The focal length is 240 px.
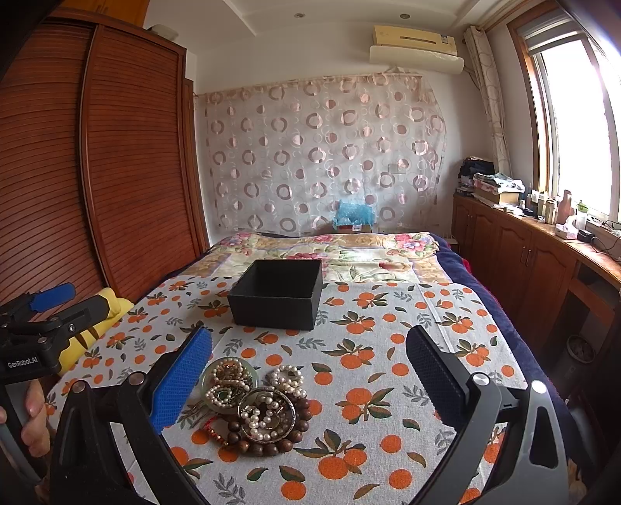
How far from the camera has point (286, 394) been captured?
0.746ft

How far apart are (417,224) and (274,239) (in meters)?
1.349

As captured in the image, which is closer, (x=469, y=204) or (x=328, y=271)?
(x=328, y=271)

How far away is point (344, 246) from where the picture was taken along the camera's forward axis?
1411mm

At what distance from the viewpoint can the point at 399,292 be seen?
1.342 feet

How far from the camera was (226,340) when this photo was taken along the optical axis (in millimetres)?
326

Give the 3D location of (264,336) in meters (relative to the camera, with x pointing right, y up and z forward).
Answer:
(-0.064, -0.108, 0.333)

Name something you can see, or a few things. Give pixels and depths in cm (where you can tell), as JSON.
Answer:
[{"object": "small pearl bracelet", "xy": [289, 379]}, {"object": "box", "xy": [278, 299], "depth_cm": 32.3}]

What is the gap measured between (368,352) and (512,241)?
1452mm

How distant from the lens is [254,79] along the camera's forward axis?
5.748ft

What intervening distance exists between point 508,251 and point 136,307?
1.805 m

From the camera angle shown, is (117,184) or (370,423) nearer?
(370,423)

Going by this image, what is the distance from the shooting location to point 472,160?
1587 mm

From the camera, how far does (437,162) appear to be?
180.2 cm

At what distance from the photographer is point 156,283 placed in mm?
1030

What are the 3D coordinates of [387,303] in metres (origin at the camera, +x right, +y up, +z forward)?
(0.131, -0.070, 0.382)

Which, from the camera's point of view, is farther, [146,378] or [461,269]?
[461,269]

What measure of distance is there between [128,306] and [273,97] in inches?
80.81
